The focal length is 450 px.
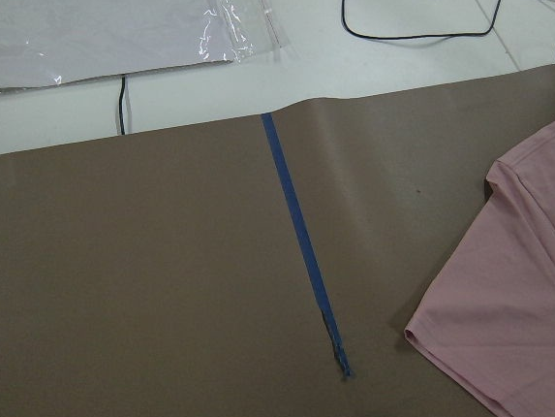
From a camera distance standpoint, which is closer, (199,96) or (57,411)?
(57,411)

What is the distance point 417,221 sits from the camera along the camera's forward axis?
1.356ft

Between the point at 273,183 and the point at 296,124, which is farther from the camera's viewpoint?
the point at 296,124

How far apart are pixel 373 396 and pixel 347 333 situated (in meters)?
0.050

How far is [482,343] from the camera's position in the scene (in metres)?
0.370

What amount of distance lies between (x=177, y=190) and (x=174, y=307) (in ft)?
0.344

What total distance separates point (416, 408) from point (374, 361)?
0.151ft

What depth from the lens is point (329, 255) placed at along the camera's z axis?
39.2cm

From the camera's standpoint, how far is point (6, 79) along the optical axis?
0.563m

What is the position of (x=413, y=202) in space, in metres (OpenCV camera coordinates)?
(0.128, -0.006, 0.422)

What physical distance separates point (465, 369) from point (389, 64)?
43.1cm

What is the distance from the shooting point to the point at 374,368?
0.356m

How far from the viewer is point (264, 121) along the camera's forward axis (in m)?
0.445

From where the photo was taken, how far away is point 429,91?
479 millimetres

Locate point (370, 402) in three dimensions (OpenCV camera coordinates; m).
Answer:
(0.071, 0.148, 0.345)

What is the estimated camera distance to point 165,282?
371mm

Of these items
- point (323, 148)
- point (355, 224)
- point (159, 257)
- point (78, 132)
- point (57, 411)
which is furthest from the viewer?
point (78, 132)

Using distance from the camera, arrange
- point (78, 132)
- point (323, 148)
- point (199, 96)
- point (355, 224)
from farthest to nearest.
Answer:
1. point (199, 96)
2. point (78, 132)
3. point (323, 148)
4. point (355, 224)

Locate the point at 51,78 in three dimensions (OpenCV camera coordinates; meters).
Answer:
(-0.284, -0.164, 0.570)

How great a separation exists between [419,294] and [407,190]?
0.326 feet

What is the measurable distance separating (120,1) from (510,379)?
2.141 ft

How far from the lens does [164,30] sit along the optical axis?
24.34 inches

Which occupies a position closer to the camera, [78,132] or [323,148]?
[323,148]
